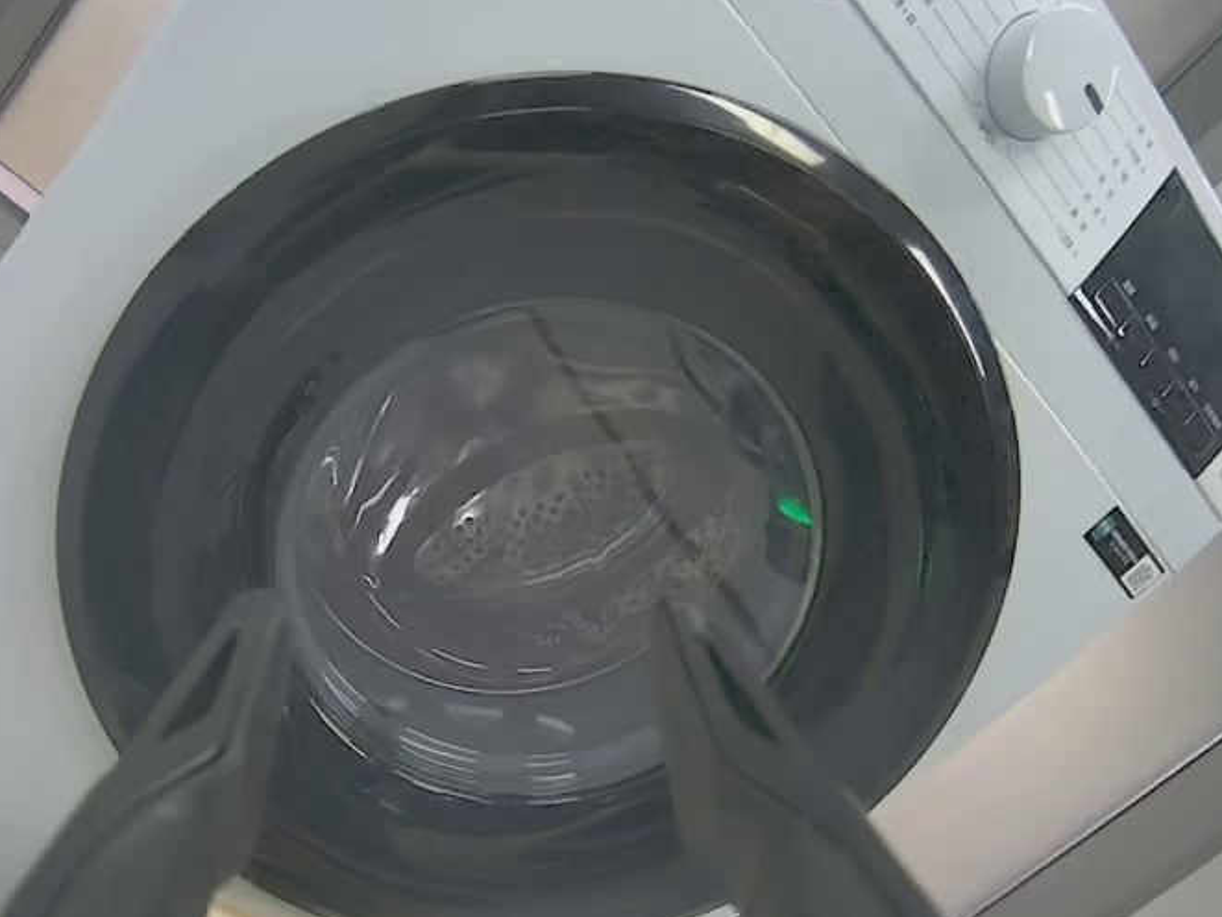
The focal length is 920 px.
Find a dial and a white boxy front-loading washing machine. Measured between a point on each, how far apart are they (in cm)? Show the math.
Dial: at (1058, 47), depth ≈ 39.3 cm
White boxy front-loading washing machine: at (629, 259), depth ≈ 42.6 cm
Gap across the image ≈ 20.5 cm
Depth gap = 42.6 − 39.3 = 3.3 cm
Distance = √(gap across the image² + depth gap²) = √(20.5² + 3.3²) = 20.8 cm
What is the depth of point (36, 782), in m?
0.533
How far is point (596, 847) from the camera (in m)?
0.560
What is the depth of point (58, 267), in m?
0.386
